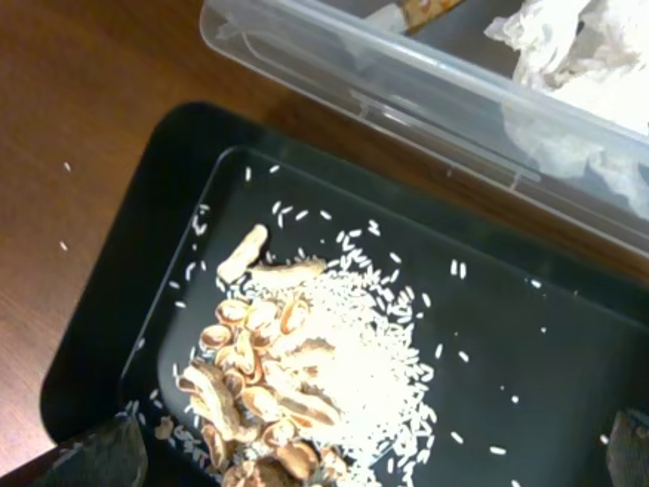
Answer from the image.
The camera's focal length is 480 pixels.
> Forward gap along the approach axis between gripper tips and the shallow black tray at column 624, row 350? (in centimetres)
Ignoring sideways offset, the shallow black tray at column 624, row 350 is ahead of the fingertips along the gripper's pointing direction by 9.3 centimetres.
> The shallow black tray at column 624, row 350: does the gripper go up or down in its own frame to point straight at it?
In gripper coordinates, the vertical direction toward the shallow black tray at column 624, row 350 is down.
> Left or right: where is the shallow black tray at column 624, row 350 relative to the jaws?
To center on the shallow black tray at column 624, row 350, the arm must translate right.
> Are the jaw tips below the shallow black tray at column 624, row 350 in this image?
Yes.
